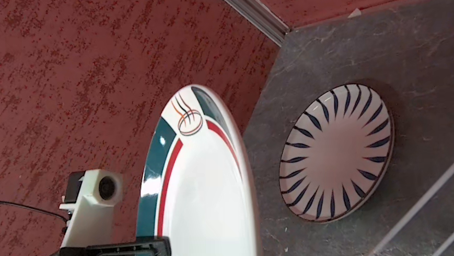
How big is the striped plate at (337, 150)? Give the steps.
Actual size ≈ 19.8 cm
Opposite edges: (304, 218), (369, 88)
Apparent size = √((369 - 304)² + (218 - 88)²) = 145 px
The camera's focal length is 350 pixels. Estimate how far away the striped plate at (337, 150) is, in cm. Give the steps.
Distance = focal length × actual size / apparent size = 350 × 19.8 / 145 = 47.8 cm
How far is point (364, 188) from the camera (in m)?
0.441
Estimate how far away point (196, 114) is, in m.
0.238
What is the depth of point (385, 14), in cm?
57.5
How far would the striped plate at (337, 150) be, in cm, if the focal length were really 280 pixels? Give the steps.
Distance = focal length × actual size / apparent size = 280 × 19.8 / 145 = 38.2 cm
